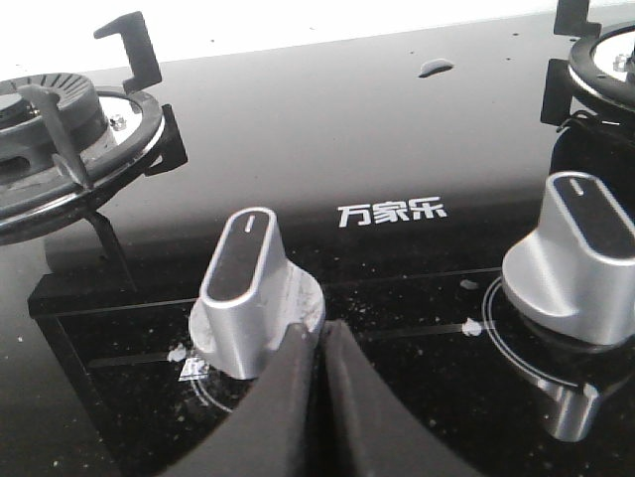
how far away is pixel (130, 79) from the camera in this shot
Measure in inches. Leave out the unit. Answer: 13.6
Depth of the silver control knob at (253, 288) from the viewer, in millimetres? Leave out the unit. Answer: 130
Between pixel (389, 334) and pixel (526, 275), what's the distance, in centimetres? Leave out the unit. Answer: 4.7
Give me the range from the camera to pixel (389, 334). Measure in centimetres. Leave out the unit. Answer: 16.3
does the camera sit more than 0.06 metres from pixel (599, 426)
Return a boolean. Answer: True
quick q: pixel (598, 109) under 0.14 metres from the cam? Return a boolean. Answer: False
